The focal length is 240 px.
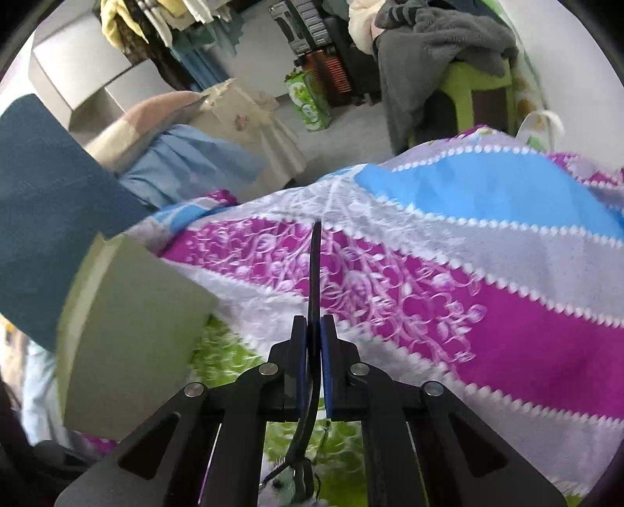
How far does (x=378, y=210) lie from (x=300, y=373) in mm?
134

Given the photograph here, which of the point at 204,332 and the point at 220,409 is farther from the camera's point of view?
the point at 204,332

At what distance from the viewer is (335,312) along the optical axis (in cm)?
15.7

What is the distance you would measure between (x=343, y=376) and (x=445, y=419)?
40mm

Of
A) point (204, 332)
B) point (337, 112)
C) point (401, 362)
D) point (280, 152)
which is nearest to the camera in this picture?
point (401, 362)

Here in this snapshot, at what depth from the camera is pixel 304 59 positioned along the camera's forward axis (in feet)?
3.49

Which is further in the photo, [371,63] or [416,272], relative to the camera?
[371,63]

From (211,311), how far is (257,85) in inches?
95.48

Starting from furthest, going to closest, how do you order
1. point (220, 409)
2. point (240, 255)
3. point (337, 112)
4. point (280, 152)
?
1. point (337, 112)
2. point (280, 152)
3. point (240, 255)
4. point (220, 409)

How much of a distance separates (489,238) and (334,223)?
120 millimetres

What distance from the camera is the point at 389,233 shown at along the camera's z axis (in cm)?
16.3

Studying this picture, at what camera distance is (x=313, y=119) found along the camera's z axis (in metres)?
1.18

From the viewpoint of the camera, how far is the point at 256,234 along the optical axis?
215 millimetres

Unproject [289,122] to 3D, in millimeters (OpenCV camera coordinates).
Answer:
(-150, -964, 1477)

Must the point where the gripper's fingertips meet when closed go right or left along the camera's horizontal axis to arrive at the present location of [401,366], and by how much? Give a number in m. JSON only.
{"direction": "right", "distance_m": 0.052}

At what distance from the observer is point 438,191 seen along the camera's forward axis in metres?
0.17

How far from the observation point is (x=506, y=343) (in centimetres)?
9.7

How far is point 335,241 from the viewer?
7.13 inches

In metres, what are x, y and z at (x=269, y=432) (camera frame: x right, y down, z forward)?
(-0.028, 0.115, 0.129)

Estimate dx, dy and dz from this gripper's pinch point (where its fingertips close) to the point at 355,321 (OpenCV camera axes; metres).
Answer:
(0.028, 0.004, 0.023)

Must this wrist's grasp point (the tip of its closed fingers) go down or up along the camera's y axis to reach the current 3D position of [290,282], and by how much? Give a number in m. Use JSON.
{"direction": "up", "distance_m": 0.020}

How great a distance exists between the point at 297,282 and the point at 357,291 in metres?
0.04

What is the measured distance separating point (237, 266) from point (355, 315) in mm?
128

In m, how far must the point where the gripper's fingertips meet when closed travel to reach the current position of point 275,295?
0.05

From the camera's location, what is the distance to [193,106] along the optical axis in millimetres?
429

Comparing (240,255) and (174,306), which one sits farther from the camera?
(240,255)

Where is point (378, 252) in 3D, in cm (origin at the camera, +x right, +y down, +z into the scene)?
(4.9, -0.5, 16.6)
